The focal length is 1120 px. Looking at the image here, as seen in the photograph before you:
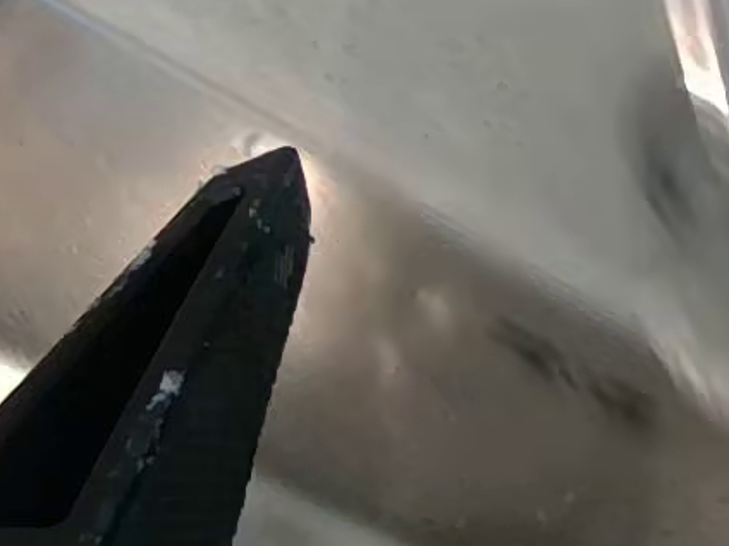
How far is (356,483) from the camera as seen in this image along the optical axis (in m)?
0.42

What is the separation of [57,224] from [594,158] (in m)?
0.17

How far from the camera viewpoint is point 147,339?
100 mm

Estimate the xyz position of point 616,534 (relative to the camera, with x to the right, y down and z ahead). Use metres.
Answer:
(0.084, 0.088, 0.369)

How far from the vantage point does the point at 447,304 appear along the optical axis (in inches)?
11.40

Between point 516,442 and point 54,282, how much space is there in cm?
16.2

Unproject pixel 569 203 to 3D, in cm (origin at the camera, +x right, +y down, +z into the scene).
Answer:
(4.9, -1.6, 26.2)

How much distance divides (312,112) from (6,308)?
8.24 inches

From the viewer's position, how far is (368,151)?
0.845 feet

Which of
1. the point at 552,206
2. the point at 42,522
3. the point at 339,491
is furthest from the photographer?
the point at 339,491

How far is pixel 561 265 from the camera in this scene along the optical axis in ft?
0.85

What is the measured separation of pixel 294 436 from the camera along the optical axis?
42.1cm

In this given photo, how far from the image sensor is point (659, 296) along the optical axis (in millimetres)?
260

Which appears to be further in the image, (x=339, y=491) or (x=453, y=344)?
(x=339, y=491)

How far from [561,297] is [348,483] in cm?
18.7

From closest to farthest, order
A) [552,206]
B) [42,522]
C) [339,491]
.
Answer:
[42,522]
[552,206]
[339,491]

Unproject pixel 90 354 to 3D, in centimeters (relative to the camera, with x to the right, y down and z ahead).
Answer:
(-2.1, 0.6, 9.7)

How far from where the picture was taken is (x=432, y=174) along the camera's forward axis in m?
0.26

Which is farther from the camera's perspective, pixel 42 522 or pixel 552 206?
pixel 552 206

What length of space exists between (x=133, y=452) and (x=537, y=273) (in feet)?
0.60

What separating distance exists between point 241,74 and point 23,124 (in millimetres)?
84

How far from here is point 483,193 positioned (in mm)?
259
